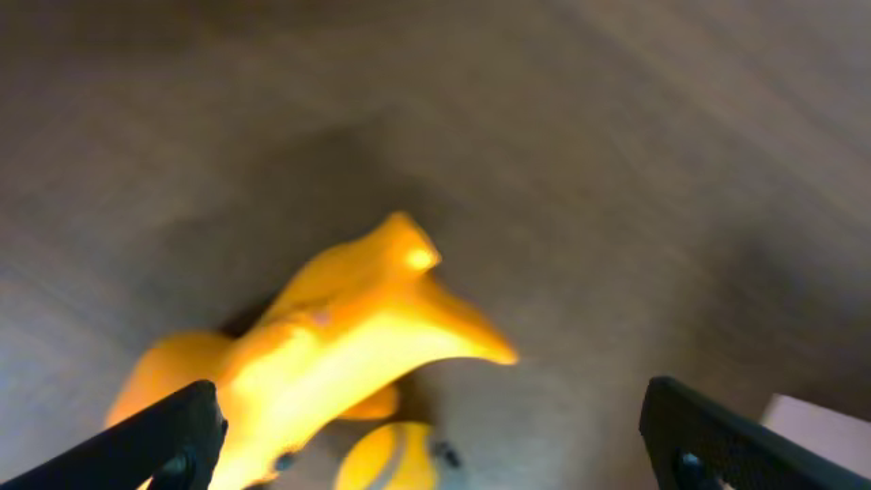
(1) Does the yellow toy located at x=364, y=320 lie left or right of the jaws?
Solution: left
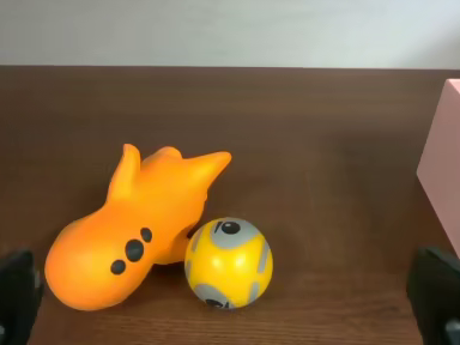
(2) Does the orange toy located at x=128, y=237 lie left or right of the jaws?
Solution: left
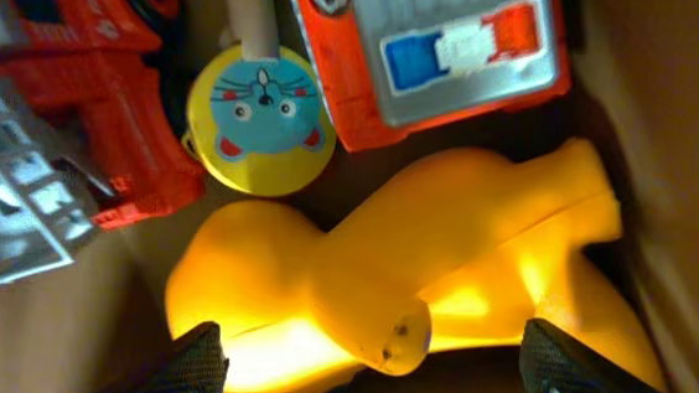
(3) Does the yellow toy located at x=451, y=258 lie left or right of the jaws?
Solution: right
